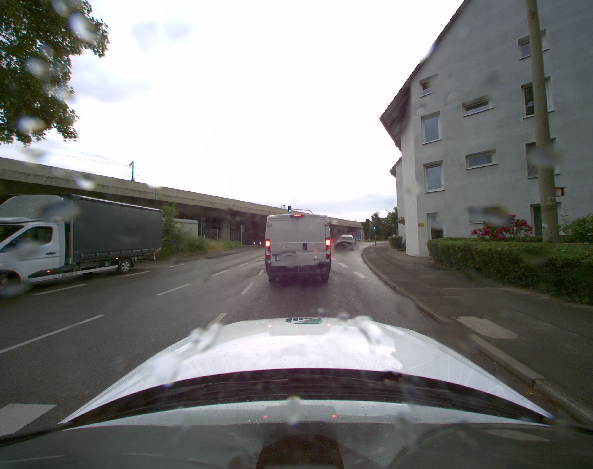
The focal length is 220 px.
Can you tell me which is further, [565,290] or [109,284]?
[109,284]

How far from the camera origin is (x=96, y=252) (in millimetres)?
8863

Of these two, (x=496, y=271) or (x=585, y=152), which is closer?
(x=496, y=271)

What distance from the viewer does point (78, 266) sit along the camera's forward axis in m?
8.77

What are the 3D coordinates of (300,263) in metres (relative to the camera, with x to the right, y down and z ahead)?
(-0.02, 0.93, 6.82)

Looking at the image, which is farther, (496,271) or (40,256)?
(40,256)

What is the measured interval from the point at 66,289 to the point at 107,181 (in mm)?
21651

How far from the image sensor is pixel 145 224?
11.5 metres

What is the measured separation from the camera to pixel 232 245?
91.5ft

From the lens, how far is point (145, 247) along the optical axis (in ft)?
37.6

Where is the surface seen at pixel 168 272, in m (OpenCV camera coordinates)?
(-6.13, 1.82, 10.30)

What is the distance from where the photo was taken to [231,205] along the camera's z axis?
34.5 m

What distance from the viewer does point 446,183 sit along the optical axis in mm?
11633

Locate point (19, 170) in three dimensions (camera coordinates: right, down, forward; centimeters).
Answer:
(-2371, -518, 1873)

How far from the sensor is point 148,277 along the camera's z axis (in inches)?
355

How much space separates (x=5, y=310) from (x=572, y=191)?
20.1 metres

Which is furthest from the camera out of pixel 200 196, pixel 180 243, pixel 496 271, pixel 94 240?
pixel 200 196

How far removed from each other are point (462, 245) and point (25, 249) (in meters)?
13.8

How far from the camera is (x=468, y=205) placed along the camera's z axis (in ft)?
36.3

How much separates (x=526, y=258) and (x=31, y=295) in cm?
1347

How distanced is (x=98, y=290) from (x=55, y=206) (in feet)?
11.4

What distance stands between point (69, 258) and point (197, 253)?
1157cm

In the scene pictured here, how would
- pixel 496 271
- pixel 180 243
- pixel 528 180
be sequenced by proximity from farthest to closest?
pixel 180 243
pixel 528 180
pixel 496 271
